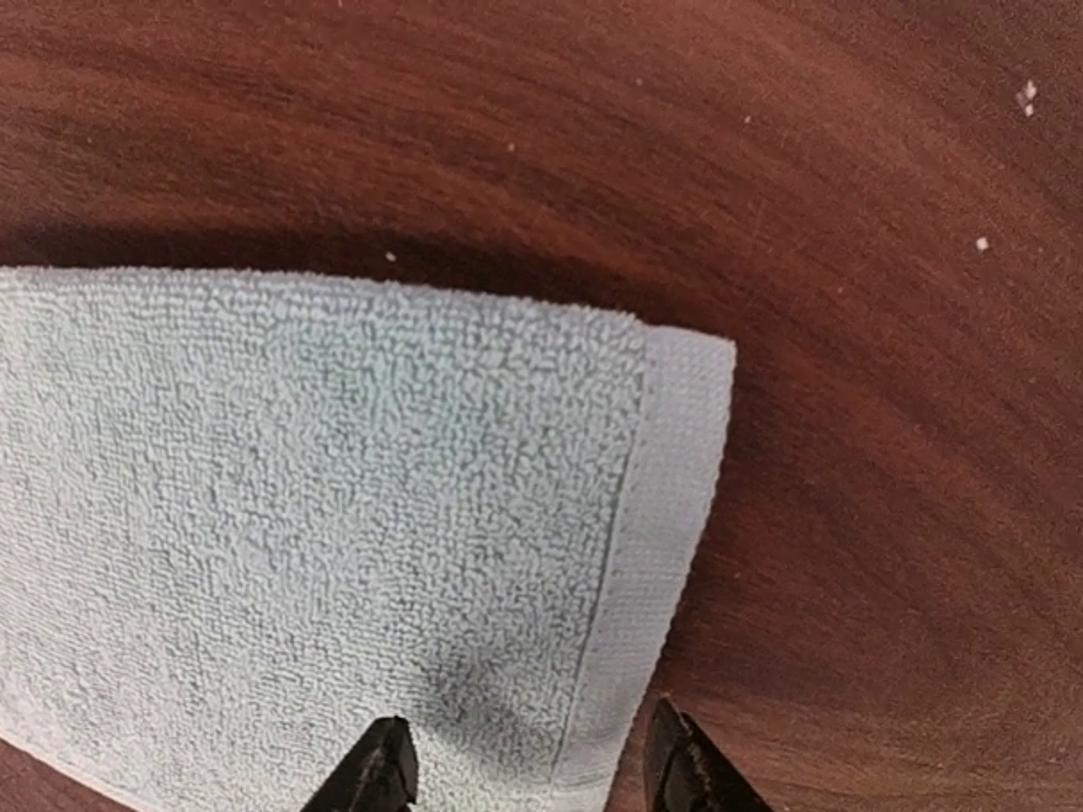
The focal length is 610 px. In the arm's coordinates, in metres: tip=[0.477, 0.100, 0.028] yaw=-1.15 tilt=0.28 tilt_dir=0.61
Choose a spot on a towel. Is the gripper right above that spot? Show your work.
Towel: pixel (266, 511)
Going straight down, the gripper lands at: (532, 732)
Gap right in the image ≈ -0.043 m
Gap up in the image ≈ 0.040 m
Image right, in the arm's axes = (cos(yaw), sin(yaw)) = (cos(-1.15), sin(-1.15)) = (0.408, -0.913)
Image up, in the arm's axes = (-sin(yaw), cos(yaw)) = (0.913, 0.408)
Move = gap right × image right + gap up × image up = -0.043 × (0.408, -0.913) + 0.040 × (0.913, 0.408) = (0.019, 0.056) m
New position = tip + move = (0.477, 0.100) + (0.019, 0.056) = (0.496, 0.156) m
Length of the move = √(0.019² + 0.056²) = 0.059 m
Lined up (within 0.02 m)? 0.059 ≥ 0.02, so no
